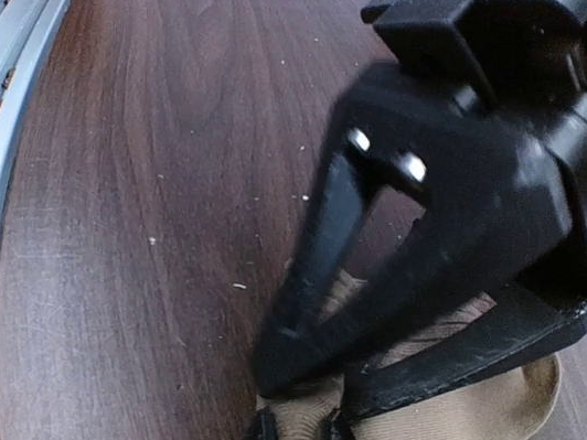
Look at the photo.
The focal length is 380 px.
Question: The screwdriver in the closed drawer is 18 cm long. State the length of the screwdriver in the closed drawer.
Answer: The screwdriver is 18 cm long.

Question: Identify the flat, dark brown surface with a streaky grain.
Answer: It is a wood-grain tabletop.

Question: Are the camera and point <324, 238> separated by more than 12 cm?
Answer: No

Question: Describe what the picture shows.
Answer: A black robotic gripper is over a piece of tan ribbed fabric lying on a dark wood-grain surface, with a light grey-blue edge at the upper left.

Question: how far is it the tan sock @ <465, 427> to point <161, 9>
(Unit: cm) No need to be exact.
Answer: Approx. 28 cm

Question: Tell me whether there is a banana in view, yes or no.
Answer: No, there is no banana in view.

